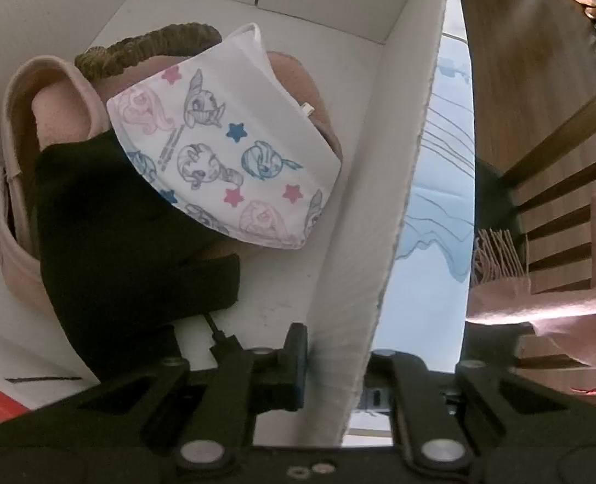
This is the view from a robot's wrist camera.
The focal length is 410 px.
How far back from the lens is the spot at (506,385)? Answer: Around 72 millimeters
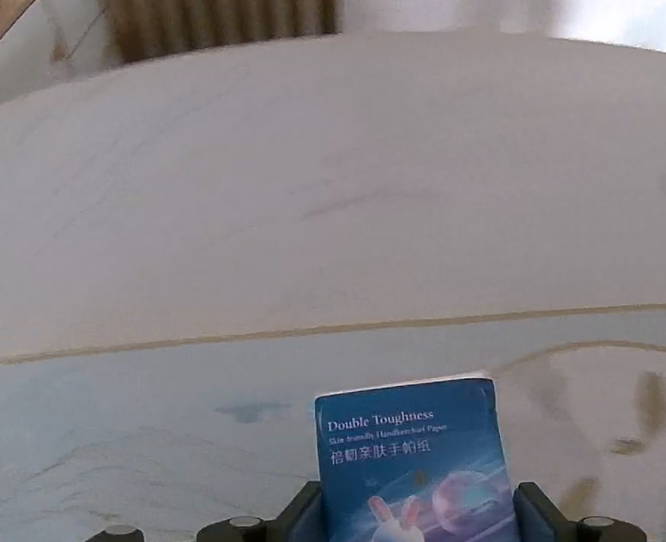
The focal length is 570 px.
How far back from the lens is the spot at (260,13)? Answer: Around 1004 millimeters
